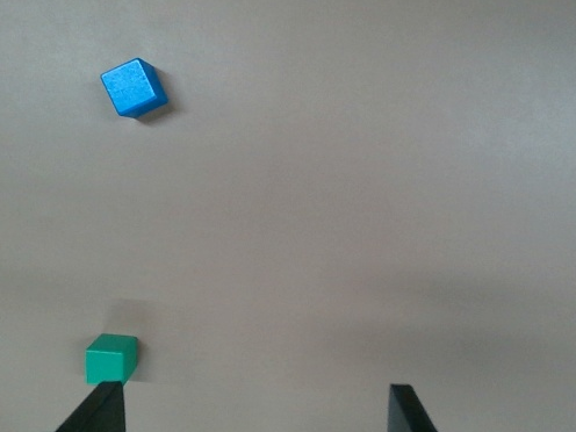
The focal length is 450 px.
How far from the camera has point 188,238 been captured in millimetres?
587

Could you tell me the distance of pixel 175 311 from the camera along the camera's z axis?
603 millimetres

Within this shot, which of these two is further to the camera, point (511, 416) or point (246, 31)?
point (511, 416)

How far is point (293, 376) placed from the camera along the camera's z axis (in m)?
0.618

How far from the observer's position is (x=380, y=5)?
0.541 meters

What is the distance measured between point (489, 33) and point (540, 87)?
93 millimetres

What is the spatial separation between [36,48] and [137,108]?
0.160 m

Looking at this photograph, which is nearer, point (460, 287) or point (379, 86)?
point (379, 86)

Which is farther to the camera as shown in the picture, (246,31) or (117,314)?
(117,314)

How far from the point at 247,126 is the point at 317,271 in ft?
0.680

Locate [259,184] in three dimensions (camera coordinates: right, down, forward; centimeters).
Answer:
(-3.6, -4.0, 57.5)

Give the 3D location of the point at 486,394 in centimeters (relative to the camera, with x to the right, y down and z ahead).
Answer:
(28.0, 25.2, 62.1)

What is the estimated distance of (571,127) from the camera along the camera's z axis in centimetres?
56.3

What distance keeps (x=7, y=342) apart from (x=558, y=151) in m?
0.774

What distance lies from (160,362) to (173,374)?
2.4 centimetres

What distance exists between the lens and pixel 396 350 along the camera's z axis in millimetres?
611

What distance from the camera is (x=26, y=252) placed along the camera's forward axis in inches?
23.23

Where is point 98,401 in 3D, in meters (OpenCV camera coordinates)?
(-0.056, 0.055, 0.131)

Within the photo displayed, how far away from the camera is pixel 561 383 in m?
0.618

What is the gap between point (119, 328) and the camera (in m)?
0.607

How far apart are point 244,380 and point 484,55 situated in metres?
0.526
